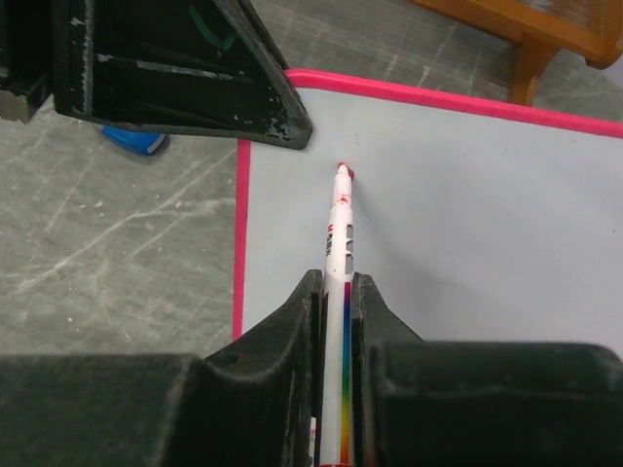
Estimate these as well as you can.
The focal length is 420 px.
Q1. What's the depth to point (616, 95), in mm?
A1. 530 mm

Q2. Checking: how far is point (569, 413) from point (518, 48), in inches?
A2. 23.7 in

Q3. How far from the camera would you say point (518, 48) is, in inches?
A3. 20.3 in

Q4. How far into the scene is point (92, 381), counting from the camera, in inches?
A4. 1.4 in

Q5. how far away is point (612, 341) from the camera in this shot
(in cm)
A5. 29.7 cm

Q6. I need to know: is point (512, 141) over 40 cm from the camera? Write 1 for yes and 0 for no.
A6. 0

